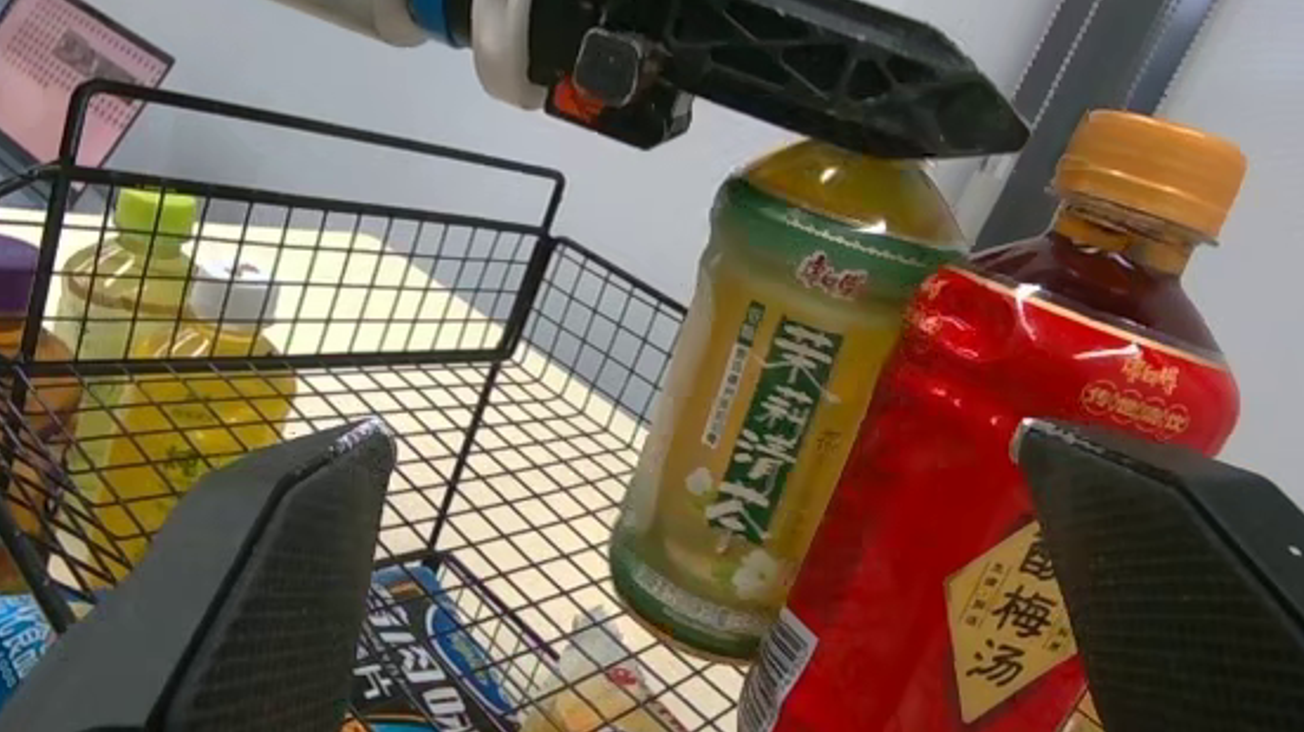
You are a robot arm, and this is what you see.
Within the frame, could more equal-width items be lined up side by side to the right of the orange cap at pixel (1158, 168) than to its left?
no
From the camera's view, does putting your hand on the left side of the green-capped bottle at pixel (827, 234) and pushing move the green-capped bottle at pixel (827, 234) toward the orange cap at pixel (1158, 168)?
yes
